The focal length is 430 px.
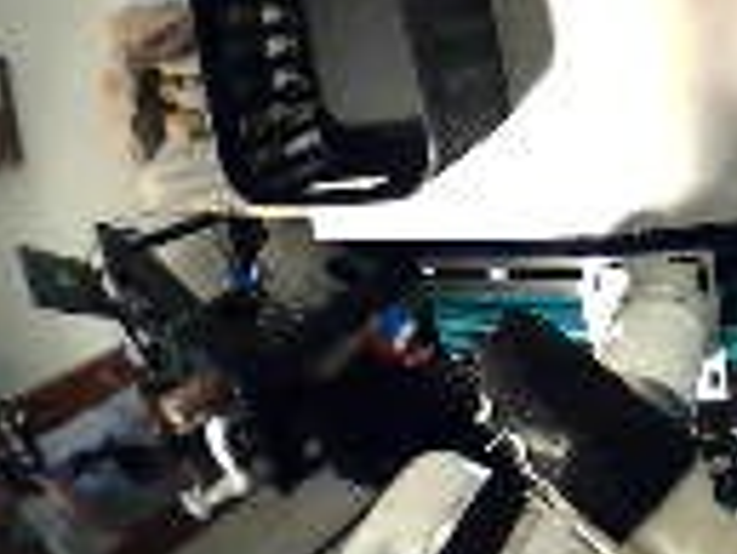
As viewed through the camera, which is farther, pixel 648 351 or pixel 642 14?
pixel 648 351

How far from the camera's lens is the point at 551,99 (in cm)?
31.8

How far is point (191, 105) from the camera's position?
104.7 cm

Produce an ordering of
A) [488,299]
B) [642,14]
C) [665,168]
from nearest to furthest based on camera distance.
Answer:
[642,14] → [665,168] → [488,299]

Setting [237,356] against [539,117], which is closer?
[539,117]

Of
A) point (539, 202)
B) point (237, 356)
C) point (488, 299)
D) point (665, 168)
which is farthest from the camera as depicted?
point (237, 356)

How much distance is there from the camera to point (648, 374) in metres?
0.302

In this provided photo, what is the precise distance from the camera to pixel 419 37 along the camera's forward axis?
0.242 meters

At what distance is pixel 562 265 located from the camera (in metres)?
0.446

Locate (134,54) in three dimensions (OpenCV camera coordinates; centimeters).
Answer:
(-58.8, -45.4, 92.0)

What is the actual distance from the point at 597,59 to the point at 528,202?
15.1 cm

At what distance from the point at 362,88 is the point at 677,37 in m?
0.335

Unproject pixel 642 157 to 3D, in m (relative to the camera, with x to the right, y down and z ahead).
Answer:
(0.215, -0.084, 0.288)

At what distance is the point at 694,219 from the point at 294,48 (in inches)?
18.94

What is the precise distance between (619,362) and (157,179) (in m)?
1.156

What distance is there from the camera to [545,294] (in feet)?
1.559

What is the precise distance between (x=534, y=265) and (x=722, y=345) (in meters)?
0.222

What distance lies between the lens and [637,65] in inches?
9.99

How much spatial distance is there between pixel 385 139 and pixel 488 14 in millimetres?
192

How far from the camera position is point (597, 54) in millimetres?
271

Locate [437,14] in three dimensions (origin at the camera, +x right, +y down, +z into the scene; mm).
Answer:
(38, -174, 253)

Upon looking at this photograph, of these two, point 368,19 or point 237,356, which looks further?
point 237,356

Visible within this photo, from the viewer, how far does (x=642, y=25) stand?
0.235m
